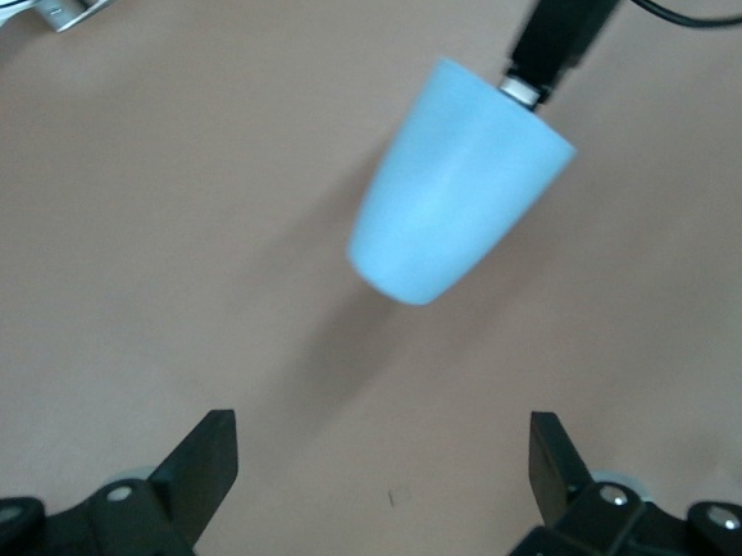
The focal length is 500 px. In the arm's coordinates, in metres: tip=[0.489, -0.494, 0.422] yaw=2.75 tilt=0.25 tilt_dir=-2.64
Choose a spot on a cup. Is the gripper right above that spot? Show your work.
Cup: pixel (455, 204)
Spot straight below the gripper: (351, 345)
Offset right in the image ≈ 0.061 m
Offset up in the image ≈ 0.109 m
Image right, in the arm's axes = (cos(yaw), sin(yaw)) = (cos(2.75), sin(2.75)) = (-0.924, 0.382)
Image up, in the arm's axes = (-sin(yaw), cos(yaw)) = (-0.382, -0.924)
Move = offset right · image right + offset up · image up = 0.061 · (-0.924, 0.382) + 0.109 · (-0.382, -0.924) = (-0.098, -0.077) m
New position = tip + move = (0.489, -0.494) + (-0.098, -0.077) = (0.391, -0.571) m
Distance to move = √((-0.098)² + (-0.077)²) = 0.125 m
Lined up (within 0.02 m)? 0.125 ≥ 0.02, so no
